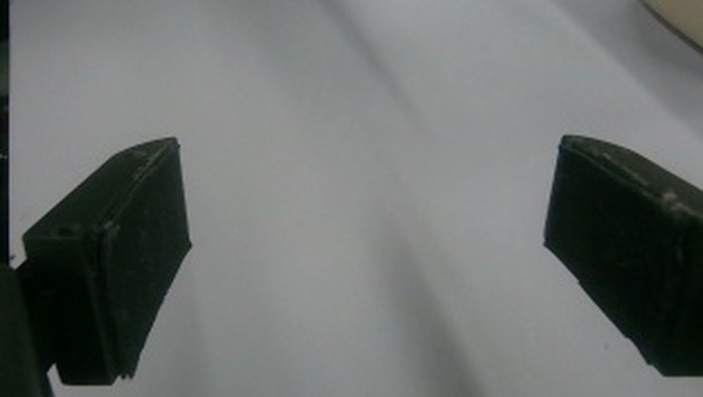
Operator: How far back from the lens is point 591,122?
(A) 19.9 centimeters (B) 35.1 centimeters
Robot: (A)
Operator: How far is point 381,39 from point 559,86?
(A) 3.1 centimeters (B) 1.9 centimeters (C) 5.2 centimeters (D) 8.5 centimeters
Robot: (D)
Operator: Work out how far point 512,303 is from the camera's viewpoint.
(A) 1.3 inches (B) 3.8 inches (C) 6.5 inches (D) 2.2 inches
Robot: (C)
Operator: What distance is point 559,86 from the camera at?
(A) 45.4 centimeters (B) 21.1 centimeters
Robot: (B)
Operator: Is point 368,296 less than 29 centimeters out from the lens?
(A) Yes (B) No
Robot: (A)
